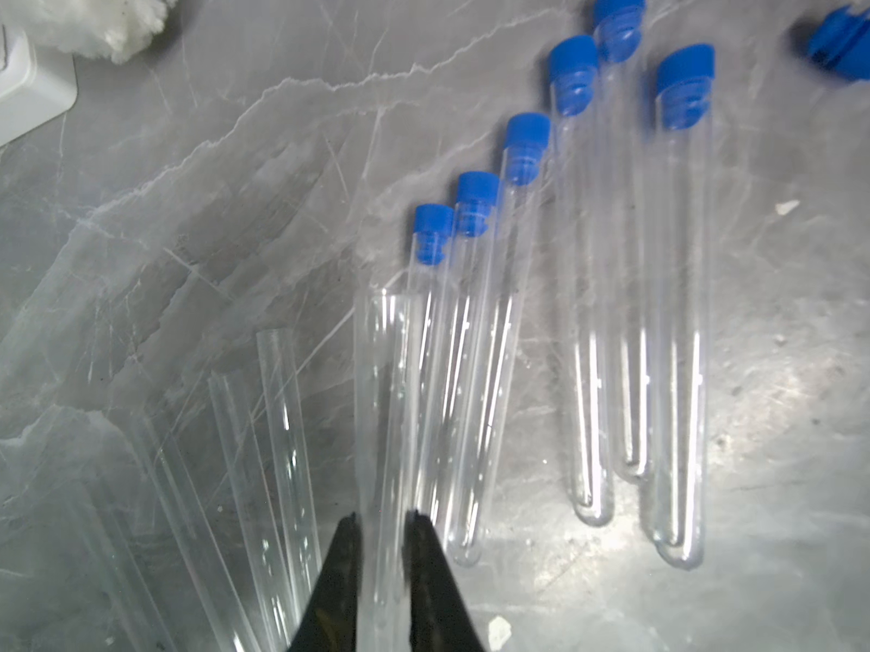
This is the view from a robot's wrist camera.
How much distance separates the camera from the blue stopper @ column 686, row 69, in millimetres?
About 117 millimetres.

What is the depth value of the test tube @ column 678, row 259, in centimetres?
Around 12.8 centimetres.

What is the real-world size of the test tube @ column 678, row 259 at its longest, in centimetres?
Approximately 16.3 centimetres.

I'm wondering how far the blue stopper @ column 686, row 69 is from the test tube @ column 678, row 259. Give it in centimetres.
Looks like 5.7 centimetres.

